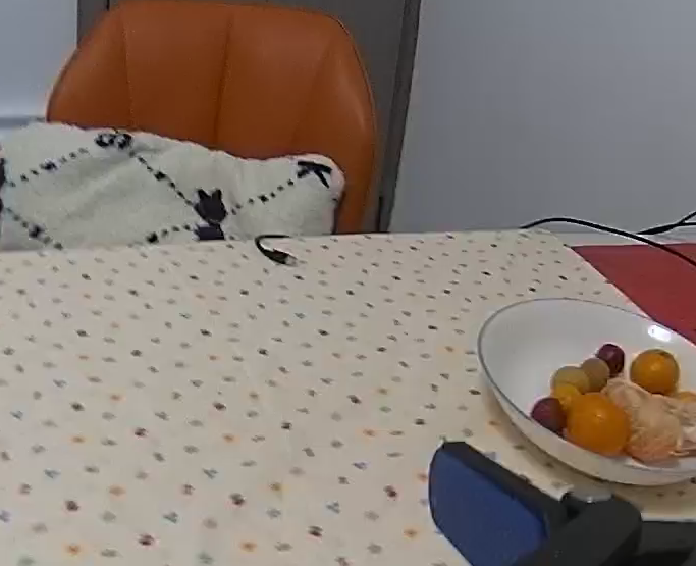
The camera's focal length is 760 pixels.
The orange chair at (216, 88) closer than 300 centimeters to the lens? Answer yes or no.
yes
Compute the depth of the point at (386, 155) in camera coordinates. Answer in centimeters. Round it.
Around 217 centimeters.
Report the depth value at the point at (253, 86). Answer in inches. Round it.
About 44 inches.
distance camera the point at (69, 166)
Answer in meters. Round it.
Approximately 0.96 meters.
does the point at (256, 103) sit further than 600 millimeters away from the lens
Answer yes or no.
yes
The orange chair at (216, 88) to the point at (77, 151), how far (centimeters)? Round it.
Best guess: 25 centimeters.
